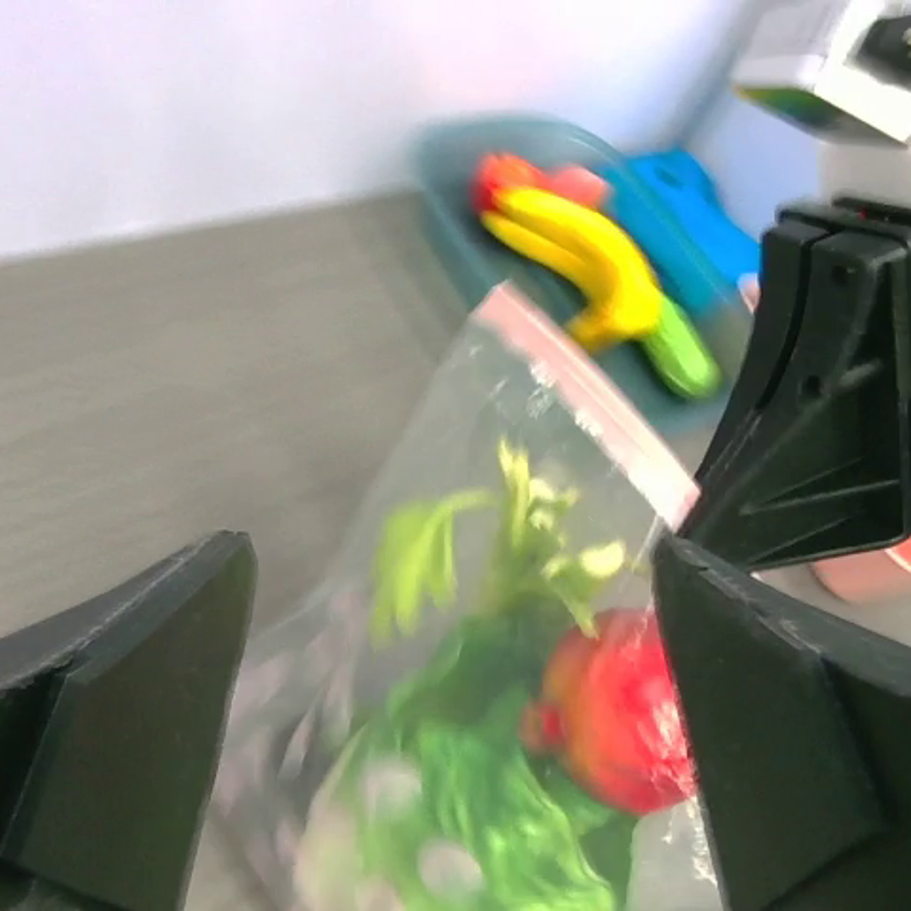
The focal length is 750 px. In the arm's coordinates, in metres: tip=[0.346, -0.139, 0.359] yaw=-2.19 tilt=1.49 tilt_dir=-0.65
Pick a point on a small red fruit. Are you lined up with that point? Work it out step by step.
Small red fruit: at (608, 716)
Spot straight below the gripper: (276, 821)
Offset right in the picture: about 0.085 m
Offset up in the picture: about 0.001 m
Picture right, in the arm's axes = (cos(yaw), sin(yaw)) = (cos(-2.19), sin(-2.19)) = (-0.580, -0.814)
Picture up, in the arm's axes = (-sin(yaw), cos(yaw)) = (0.814, -0.580)
Move = offset right * picture right + offset up * picture up = 0.085 * (-0.580, -0.814) + 0.001 * (0.814, -0.580) = (-0.048, -0.070) m
Target = tip + move = (0.346, -0.139) + (-0.048, -0.070) = (0.298, -0.209) m
Length of the move = sqrt((-0.048)^2 + (-0.070)^2) = 0.085 m
Lined up (within 0.02 m)? 0.085 >= 0.02, so no
